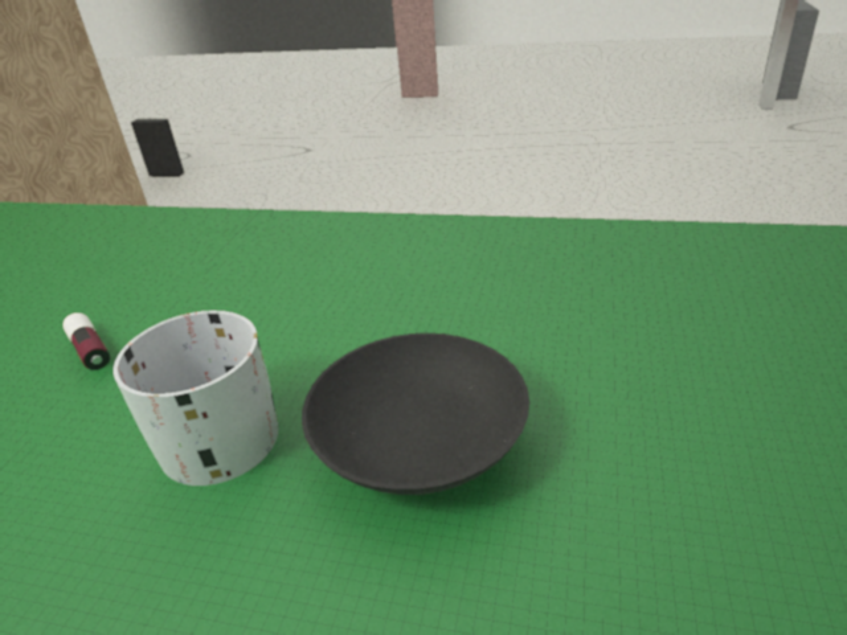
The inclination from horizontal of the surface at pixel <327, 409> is 49°.
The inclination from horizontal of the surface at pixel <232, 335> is 90°.
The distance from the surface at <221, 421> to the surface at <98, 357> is 20 cm.
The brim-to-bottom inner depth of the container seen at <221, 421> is 8 cm.
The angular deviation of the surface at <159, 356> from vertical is 1°.
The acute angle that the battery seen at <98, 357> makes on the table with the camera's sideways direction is 52°.
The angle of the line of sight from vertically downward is 56°.
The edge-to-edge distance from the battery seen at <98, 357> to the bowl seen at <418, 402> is 20 cm.
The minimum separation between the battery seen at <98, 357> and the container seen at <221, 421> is 11 cm.
